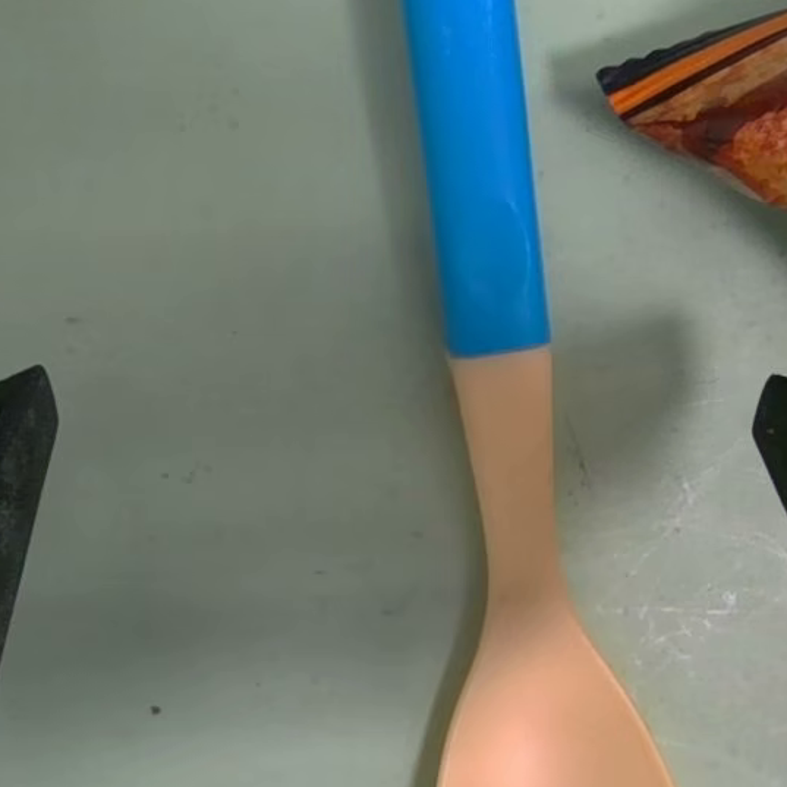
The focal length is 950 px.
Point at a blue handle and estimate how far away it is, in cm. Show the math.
Location: (479, 244)
Edges: (421, 128), (524, 116)
Apparent size = sqrt((524 - 421)**2 + (128 - 116)**2) = 104 px
Physical size ~ 1.4 cm
Distance = focal length * physical size / apparent size = 950 * 1.4 / 104 = 12.8 cm
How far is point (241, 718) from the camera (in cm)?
15.5
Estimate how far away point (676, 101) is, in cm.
11.9
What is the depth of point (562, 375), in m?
0.144
